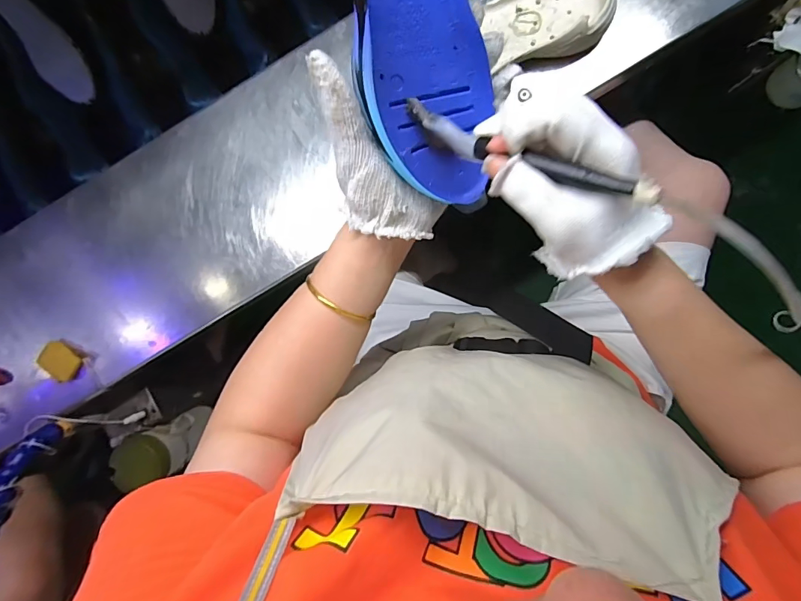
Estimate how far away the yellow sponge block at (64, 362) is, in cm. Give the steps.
Edge pixels: (39, 353), (78, 375)
Real span: about 5.7 cm
Apparent span = sqrt((78 - 39)^2 + (375 - 353)^2) = 45 px
Focal length: about 430 px
Depth = focal length * real span / apparent span = 430 * 5.7 / 45 = 54.5 cm
